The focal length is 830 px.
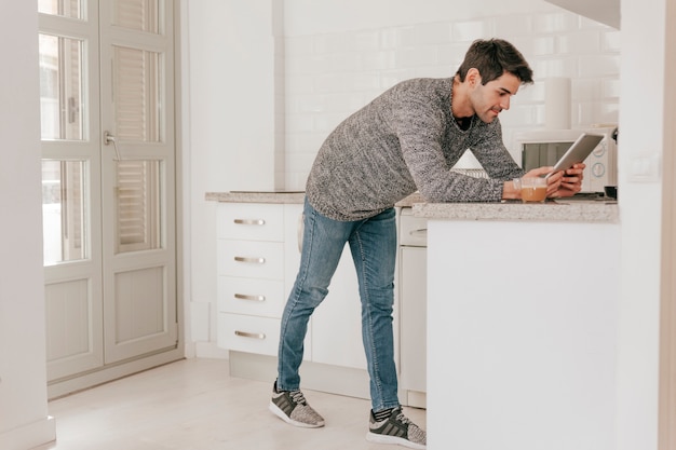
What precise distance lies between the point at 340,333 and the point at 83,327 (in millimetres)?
1281

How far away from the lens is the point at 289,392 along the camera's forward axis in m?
3.32

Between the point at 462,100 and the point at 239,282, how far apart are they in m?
1.87

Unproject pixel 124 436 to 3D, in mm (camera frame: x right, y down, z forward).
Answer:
(-825, 819, 3203)

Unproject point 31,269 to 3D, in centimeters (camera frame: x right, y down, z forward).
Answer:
(-113, 16, 305)

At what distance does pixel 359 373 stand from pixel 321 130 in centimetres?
136

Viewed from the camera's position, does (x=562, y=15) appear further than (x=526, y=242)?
Yes

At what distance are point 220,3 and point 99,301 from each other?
172 centimetres

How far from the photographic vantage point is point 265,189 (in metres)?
4.40

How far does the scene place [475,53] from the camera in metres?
2.40

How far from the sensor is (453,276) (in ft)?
7.20

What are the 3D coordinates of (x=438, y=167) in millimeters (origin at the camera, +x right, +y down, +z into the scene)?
(281, -159, 2303)

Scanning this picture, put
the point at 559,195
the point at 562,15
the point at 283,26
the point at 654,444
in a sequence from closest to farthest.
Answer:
the point at 654,444 → the point at 559,195 → the point at 562,15 → the point at 283,26

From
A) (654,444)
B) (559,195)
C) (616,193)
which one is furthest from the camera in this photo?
(616,193)

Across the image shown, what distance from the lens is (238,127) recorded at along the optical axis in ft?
14.7

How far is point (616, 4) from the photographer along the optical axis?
288cm

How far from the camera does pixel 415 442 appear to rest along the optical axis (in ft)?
9.93

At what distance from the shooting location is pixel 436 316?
2219 millimetres

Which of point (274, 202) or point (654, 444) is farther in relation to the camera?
point (274, 202)

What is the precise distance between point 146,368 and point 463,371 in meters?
2.58

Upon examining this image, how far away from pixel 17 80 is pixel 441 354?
1.83 meters

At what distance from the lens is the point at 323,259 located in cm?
307

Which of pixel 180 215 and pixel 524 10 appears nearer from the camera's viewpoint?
pixel 524 10
